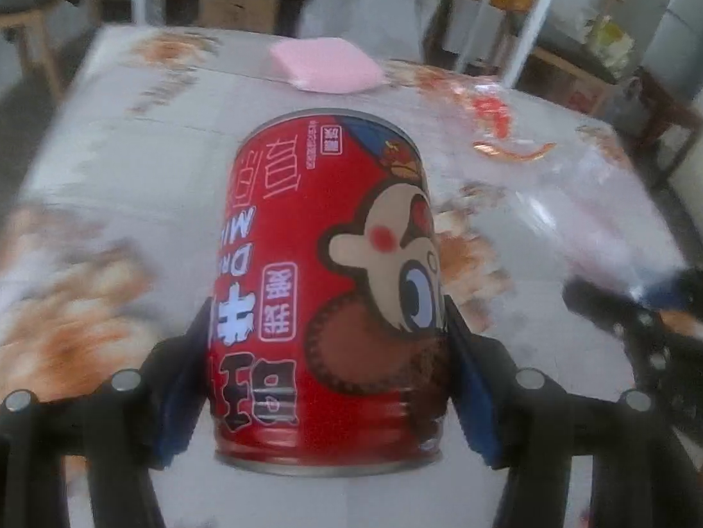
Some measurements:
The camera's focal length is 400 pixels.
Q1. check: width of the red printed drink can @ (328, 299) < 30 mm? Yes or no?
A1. No

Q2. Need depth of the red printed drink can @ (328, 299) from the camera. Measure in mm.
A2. About 83 mm

